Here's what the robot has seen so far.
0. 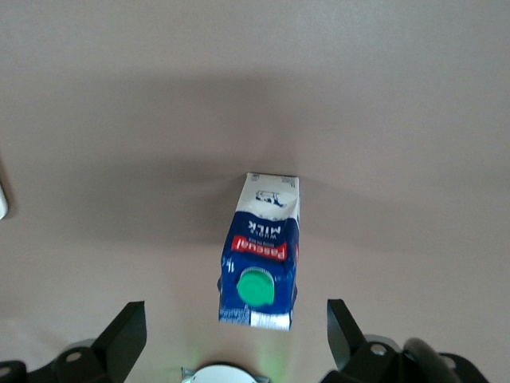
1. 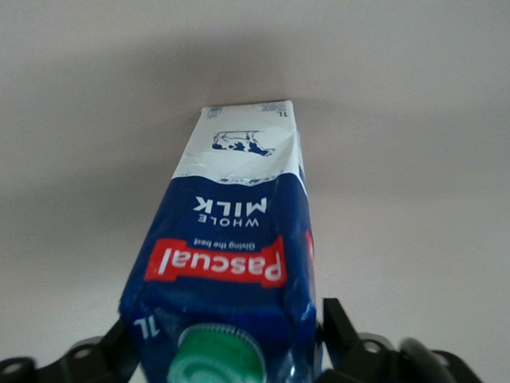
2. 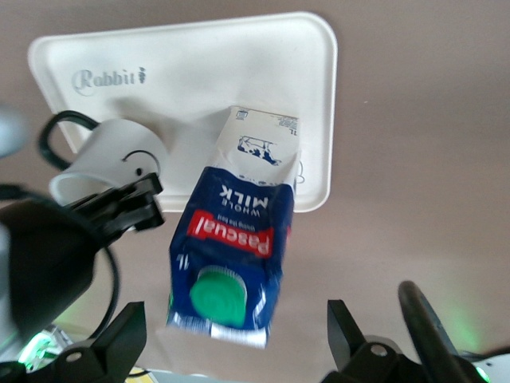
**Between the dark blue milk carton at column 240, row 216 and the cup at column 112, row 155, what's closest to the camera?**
The dark blue milk carton.

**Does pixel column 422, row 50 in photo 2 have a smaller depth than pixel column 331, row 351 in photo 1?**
Nope.

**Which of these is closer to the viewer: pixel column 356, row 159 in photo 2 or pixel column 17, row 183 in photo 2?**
Pixel column 356, row 159 in photo 2.

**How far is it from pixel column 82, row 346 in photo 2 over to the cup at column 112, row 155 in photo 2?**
About 20.9 cm.

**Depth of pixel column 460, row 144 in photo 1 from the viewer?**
About 27.5 cm.

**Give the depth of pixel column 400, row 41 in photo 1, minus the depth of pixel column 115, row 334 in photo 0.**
11.3 cm.

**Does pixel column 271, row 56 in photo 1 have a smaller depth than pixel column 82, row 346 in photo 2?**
Nope.

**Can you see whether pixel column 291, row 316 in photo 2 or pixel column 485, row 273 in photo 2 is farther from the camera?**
Pixel column 291, row 316 in photo 2.

